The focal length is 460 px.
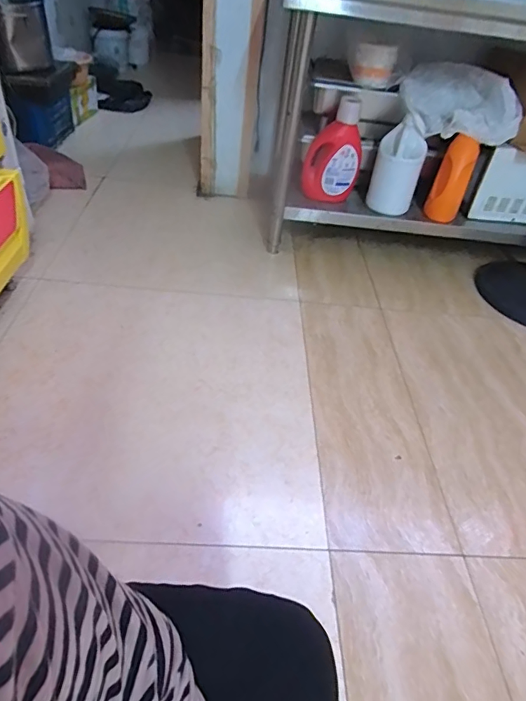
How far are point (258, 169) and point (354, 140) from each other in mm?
576

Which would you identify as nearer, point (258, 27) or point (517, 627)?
point (517, 627)

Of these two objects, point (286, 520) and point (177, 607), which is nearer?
point (177, 607)

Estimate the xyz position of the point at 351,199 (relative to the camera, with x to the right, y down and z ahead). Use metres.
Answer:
(0.331, -0.564, 1.715)

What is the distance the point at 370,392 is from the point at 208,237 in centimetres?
94.0

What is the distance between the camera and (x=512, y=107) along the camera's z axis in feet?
4.749

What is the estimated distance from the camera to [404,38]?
144.0 centimetres

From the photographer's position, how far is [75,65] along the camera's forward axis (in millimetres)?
2250

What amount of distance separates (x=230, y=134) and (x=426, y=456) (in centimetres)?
149.3

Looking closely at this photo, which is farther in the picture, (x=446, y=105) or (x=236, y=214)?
(x=236, y=214)

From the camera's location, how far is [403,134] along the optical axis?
4.670 feet

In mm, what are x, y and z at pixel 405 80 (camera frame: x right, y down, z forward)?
(452, -857, 1455)

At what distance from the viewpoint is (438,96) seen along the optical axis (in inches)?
58.56

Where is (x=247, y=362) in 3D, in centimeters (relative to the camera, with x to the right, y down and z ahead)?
(-4.2, 3.1, 122.8)

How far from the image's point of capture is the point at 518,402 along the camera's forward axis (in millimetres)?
1226

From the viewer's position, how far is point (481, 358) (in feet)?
4.468

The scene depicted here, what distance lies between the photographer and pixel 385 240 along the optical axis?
183.7 cm

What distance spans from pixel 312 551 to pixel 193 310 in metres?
0.780

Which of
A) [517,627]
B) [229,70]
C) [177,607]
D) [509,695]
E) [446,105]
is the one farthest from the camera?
[229,70]

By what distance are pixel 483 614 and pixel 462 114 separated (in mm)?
1393

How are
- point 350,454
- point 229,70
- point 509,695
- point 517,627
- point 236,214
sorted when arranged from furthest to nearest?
point 236,214
point 229,70
point 350,454
point 517,627
point 509,695

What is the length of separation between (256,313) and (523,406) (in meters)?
0.785

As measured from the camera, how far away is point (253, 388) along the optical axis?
1.161 meters
